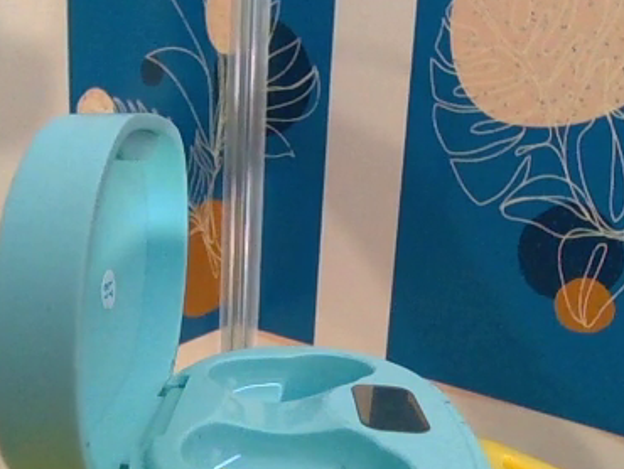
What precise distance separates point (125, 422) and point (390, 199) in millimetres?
763

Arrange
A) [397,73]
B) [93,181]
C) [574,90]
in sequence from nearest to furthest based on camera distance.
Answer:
[93,181], [574,90], [397,73]

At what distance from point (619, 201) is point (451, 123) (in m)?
0.202

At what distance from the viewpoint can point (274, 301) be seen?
948 mm

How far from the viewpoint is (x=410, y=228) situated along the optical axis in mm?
817

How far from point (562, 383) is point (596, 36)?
1.225 ft

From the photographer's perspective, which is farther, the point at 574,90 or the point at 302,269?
the point at 302,269

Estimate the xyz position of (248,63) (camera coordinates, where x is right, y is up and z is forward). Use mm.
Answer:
(-85, 230, 893)

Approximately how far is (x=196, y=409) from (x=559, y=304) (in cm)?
71.3

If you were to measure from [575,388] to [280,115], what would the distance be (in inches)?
19.68

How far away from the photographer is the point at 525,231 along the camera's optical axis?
29.15 inches

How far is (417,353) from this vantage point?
834 millimetres

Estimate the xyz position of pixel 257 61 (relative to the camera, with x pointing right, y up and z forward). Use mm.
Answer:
(-74, 233, 894)

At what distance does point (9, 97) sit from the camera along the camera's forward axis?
63.5 cm

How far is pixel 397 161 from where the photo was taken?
32.14 inches

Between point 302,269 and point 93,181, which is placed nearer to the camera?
point 93,181

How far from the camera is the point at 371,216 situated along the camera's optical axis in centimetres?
84.5

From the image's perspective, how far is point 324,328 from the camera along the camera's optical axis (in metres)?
0.906

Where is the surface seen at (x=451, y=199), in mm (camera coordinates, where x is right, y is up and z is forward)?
(164, 41, 784)

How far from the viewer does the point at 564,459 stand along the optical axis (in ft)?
2.450

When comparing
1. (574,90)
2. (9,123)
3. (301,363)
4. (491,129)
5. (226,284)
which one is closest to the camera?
(301,363)

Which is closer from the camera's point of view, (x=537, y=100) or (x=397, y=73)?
(x=537, y=100)

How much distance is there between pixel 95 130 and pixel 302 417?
4.1 cm
